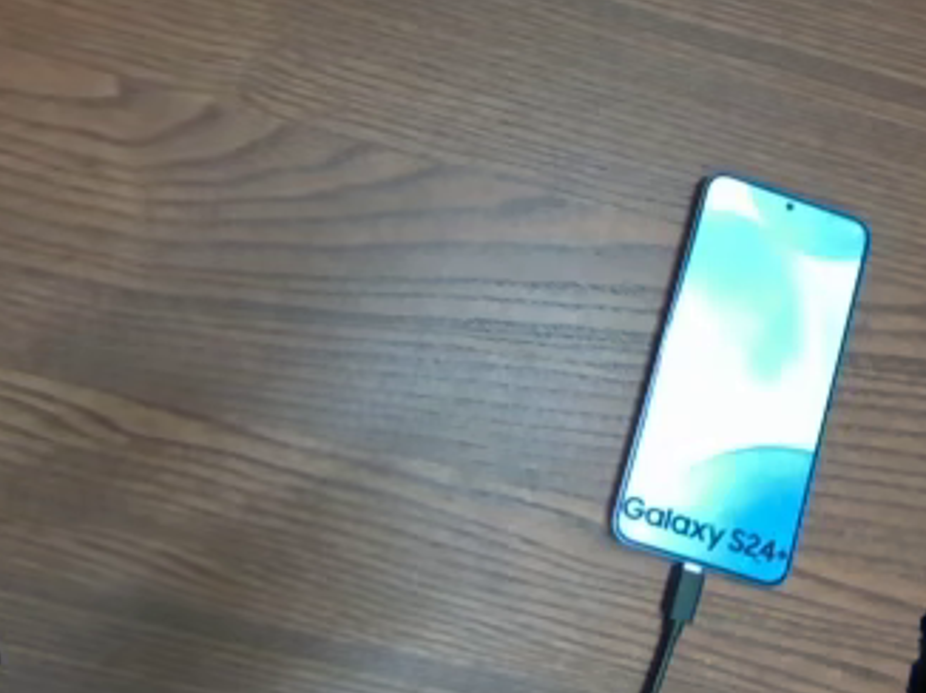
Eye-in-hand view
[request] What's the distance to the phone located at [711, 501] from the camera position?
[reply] Estimated at 36.7 centimeters.
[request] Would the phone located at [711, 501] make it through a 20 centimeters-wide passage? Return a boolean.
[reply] True
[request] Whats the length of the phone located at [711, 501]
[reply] close to 15.4 centimeters
